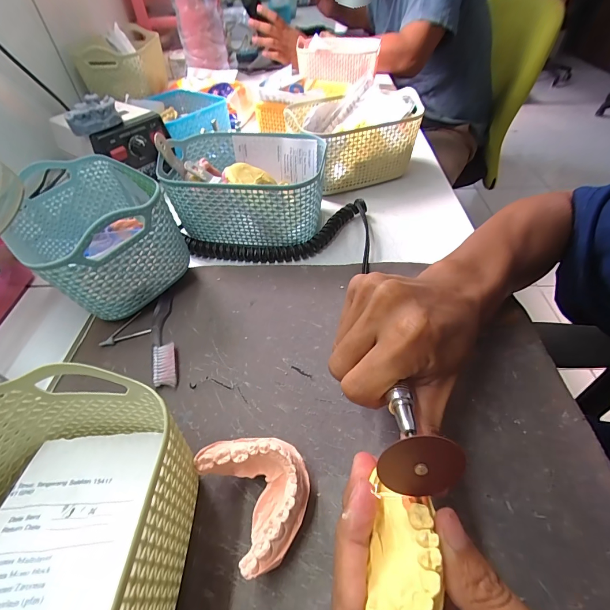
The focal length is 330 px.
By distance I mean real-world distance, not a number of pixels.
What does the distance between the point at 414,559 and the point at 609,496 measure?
16.3cm

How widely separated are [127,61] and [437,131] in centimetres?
92.8

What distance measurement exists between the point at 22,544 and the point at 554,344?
1.823 feet

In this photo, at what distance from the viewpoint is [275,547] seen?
17.2cm

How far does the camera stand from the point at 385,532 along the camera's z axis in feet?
0.458

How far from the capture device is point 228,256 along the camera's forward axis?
35.5 centimetres

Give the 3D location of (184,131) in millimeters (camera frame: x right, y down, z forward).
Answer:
(-180, -259, 491)

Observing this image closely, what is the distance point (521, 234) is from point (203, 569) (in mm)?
335

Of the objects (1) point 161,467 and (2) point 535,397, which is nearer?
(1) point 161,467

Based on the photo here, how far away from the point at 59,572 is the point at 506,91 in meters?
1.527

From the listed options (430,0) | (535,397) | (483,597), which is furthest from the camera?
(430,0)

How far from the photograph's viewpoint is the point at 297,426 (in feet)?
0.767

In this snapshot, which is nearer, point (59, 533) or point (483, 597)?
point (483, 597)

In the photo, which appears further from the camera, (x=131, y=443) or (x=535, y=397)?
(x=535, y=397)

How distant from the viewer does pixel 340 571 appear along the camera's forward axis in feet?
0.403

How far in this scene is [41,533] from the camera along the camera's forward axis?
160 millimetres

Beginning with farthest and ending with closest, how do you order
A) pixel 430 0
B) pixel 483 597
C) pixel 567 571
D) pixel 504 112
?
1. pixel 504 112
2. pixel 430 0
3. pixel 567 571
4. pixel 483 597

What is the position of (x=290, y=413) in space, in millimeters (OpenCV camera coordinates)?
(-11, 79, 240)

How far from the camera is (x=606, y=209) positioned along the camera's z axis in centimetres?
29.5

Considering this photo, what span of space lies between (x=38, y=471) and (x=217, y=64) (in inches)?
30.61

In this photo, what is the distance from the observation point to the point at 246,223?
339 millimetres

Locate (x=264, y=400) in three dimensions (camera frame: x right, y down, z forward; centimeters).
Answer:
(-3.0, 7.2, 24.8)

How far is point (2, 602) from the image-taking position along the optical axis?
0.458 feet
